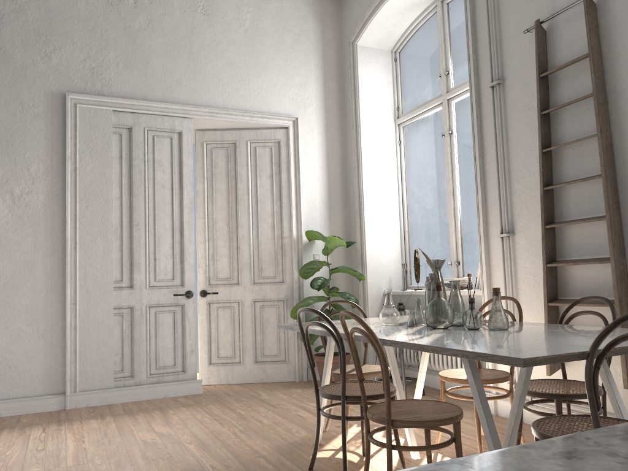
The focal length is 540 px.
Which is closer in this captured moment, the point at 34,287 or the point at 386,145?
the point at 34,287

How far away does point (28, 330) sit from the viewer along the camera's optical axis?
4859mm

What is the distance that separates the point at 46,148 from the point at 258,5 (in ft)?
9.10

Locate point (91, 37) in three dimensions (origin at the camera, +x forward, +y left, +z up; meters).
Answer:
(5.31, 2.17, 1.98)

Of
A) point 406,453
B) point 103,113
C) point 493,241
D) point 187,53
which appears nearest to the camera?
point 406,453

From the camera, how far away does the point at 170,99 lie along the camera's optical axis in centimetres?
558

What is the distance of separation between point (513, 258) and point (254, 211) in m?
2.98

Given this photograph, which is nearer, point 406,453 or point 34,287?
point 406,453

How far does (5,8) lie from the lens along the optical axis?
5014 mm

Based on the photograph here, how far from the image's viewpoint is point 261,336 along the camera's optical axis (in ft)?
19.5

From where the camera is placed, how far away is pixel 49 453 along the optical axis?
11.7ft

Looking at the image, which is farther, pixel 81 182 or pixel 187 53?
pixel 187 53

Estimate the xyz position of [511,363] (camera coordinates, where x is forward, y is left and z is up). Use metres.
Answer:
(1.79, -0.65, -0.41)

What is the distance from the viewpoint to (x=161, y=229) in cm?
546

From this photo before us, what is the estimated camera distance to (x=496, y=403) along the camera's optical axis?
4.14 meters

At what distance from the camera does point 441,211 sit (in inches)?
220

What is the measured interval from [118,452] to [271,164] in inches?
137

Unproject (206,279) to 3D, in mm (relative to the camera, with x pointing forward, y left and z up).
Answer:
(5948, 1177, -428)

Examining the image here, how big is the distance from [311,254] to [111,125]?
2455mm

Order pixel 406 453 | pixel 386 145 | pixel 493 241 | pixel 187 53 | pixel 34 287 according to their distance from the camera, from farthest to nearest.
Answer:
1. pixel 386 145
2. pixel 187 53
3. pixel 34 287
4. pixel 493 241
5. pixel 406 453

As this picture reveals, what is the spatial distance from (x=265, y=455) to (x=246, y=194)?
328 centimetres

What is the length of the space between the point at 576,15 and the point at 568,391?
2386 mm

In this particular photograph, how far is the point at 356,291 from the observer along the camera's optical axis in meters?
6.17
